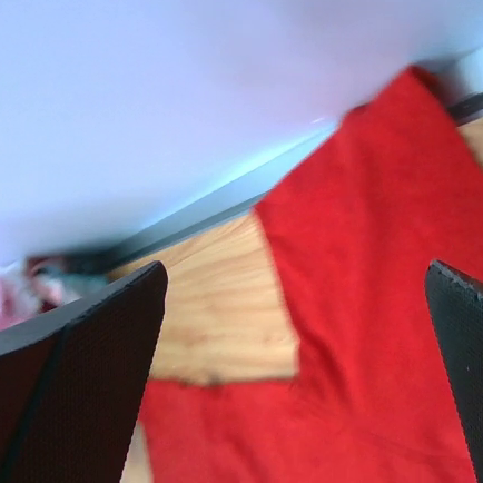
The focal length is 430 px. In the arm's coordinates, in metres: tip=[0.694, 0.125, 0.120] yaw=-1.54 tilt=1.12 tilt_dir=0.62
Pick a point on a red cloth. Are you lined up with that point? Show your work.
Red cloth: pixel (395, 196)
Going straight down, the gripper lands at: (445, 253)
Error right in the image ≈ -0.028 m
Error up in the image ≈ 0.029 m
Image right, in the arm's axes = (cos(yaw), sin(yaw)) = (cos(-1.54), sin(-1.54)) = (0.031, -1.000)
Image up, in the arm's axes = (-sin(yaw), cos(yaw)) = (1.000, 0.031)
Move = error right × image right + error up × image up = -0.028 × (0.031, -1.000) + 0.029 × (1.000, 0.031) = (0.028, 0.029) m
Target = tip + move = (0.694, 0.125) + (0.028, 0.029) = (0.722, 0.154) m
Distance to move = √(0.028² + 0.029²) = 0.040 m
Lined up (within 0.02 m)? 0.040 ≥ 0.02, so no
